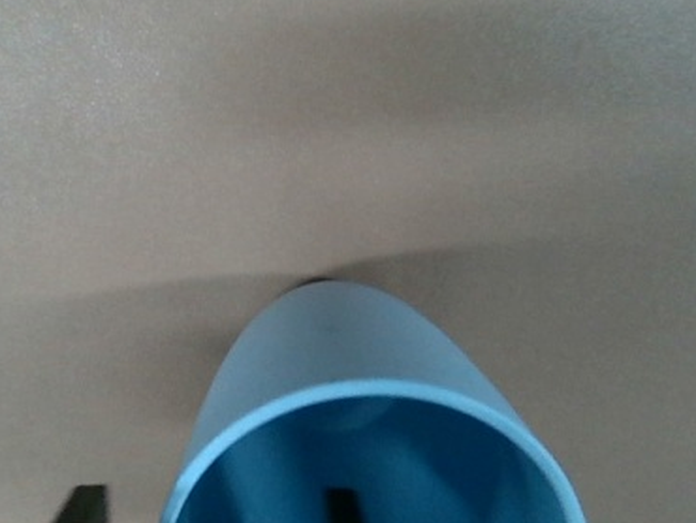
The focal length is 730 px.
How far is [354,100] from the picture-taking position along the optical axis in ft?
0.660

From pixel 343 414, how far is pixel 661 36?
0.136 meters

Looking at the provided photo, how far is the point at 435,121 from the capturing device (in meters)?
0.205

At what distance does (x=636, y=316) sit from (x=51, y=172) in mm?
175

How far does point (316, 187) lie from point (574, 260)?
0.078 metres

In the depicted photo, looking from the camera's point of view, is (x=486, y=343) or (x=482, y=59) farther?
(x=486, y=343)

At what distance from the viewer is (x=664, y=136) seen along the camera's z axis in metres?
0.213

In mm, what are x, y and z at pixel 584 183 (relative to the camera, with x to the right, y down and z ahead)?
(65, -22, 214)

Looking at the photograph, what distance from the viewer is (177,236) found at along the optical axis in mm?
205

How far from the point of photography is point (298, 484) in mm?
196

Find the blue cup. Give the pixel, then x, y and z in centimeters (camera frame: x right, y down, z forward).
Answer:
(375, 443), at (0.7, 5.3, 21.3)

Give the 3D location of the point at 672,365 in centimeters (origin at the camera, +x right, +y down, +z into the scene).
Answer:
(9.7, 3.2, 23.1)

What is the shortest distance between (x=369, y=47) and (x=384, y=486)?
11.7 cm

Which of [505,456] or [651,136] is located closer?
[505,456]

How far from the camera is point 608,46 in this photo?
205 mm

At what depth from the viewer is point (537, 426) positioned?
0.232 meters

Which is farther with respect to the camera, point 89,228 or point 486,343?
point 486,343

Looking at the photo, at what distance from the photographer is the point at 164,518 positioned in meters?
0.116
